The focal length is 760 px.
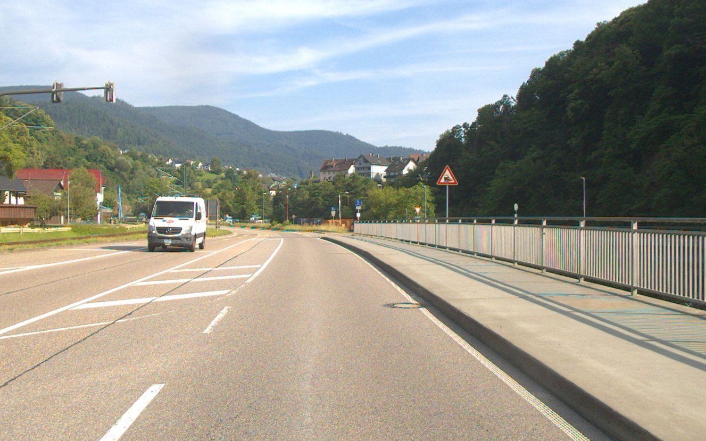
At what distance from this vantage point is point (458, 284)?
15103 millimetres

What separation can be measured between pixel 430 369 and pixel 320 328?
3.04 m

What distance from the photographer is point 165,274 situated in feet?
62.7

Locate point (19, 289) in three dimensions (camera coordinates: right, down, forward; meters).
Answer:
(-6.60, 1.31, 14.84)

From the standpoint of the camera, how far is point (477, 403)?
6.35 m

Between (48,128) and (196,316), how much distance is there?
34.5 metres

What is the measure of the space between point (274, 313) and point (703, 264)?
6193 millimetres

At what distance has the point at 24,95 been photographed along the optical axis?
28.4 meters

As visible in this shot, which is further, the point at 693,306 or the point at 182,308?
the point at 182,308

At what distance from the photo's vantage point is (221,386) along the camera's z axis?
6.86 meters

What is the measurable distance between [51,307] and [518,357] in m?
7.74

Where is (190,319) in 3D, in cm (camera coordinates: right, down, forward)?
(-238, 139, 1109)

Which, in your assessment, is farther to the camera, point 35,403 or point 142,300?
point 142,300

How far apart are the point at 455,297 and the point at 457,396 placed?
626 cm

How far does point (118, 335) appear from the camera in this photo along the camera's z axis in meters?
9.59

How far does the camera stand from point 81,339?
9224mm

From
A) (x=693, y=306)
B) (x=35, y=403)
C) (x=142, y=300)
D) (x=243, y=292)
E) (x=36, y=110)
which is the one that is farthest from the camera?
(x=36, y=110)

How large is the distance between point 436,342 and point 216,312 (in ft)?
13.6

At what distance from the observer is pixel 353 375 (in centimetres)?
741

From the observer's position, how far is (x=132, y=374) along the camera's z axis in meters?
7.39

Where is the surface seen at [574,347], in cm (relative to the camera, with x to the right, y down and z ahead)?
(225, 123, 784)

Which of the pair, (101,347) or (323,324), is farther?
(323,324)

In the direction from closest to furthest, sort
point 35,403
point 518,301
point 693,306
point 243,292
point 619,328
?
point 35,403
point 619,328
point 693,306
point 518,301
point 243,292
